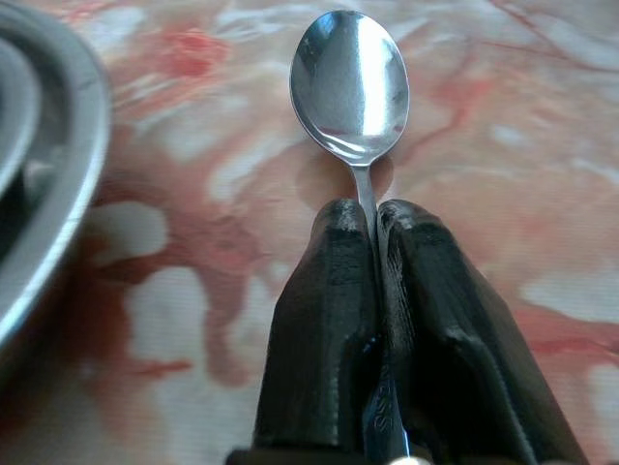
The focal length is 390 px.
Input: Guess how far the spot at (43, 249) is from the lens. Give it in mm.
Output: 71 mm
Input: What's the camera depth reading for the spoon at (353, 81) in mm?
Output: 135 mm
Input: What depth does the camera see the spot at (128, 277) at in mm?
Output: 108 mm
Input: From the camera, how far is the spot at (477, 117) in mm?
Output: 147 mm
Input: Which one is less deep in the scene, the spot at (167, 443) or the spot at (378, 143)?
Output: the spot at (167, 443)
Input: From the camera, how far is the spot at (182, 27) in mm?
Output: 203 mm
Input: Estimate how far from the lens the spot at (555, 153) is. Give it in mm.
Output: 137 mm
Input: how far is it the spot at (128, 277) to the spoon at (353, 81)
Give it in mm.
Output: 96 mm
